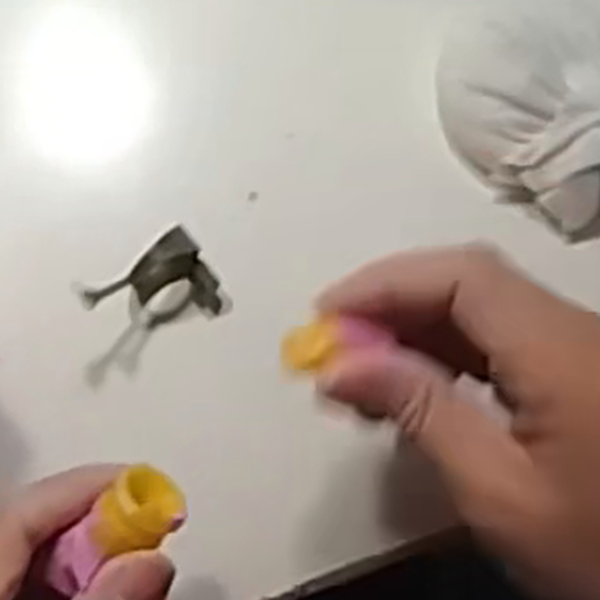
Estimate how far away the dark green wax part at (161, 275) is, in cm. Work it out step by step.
Edges: (87, 308), (192, 237)
True size ~ 4.2 cm
Size in the image = sqrt((192 - 87)**2 + (308 - 237)**2) = 127 px
Focal length ~ 1140 px
Distance from the camera = focal length * true size / size in the image = 1140 * 4.2 / 127 = 37.7 cm
